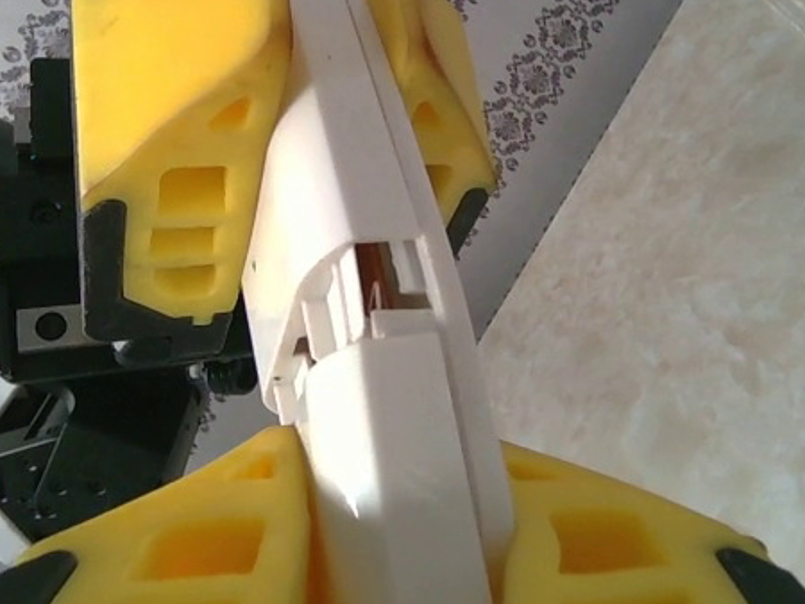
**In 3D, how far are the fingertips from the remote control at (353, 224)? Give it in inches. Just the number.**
1.4

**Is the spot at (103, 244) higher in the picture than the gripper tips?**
yes

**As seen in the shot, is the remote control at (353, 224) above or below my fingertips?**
above

